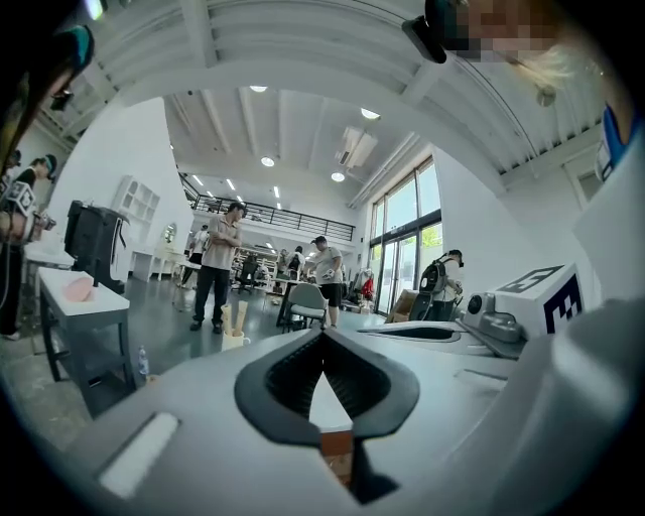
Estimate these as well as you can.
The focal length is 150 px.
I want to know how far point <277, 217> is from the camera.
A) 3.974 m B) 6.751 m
B
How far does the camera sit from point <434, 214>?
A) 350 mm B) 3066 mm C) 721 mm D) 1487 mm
B
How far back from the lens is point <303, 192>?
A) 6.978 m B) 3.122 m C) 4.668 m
A
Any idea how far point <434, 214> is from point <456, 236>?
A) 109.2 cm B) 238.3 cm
A
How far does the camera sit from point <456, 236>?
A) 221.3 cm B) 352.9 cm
A
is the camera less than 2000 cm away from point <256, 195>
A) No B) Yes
B
